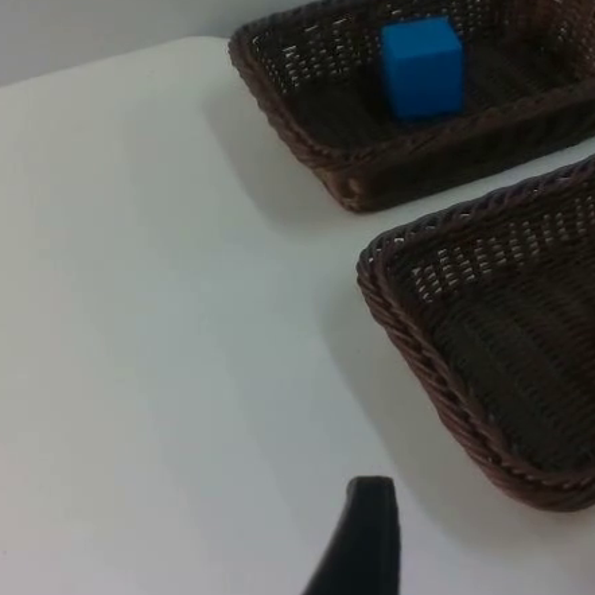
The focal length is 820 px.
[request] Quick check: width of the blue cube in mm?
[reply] 56
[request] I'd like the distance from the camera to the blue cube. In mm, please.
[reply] 584
